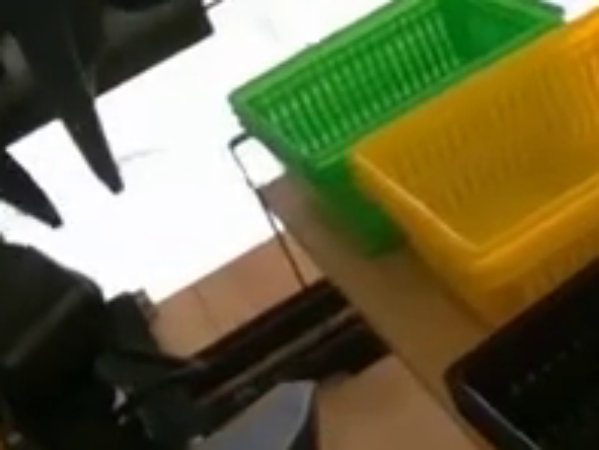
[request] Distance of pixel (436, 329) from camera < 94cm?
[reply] yes
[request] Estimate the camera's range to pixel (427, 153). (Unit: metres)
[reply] 0.461m
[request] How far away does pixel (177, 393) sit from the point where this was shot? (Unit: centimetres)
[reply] 65.9cm
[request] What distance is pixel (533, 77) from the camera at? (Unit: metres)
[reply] 0.470m
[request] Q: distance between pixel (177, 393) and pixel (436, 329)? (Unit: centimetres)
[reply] 26.9cm
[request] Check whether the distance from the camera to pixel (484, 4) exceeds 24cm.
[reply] yes
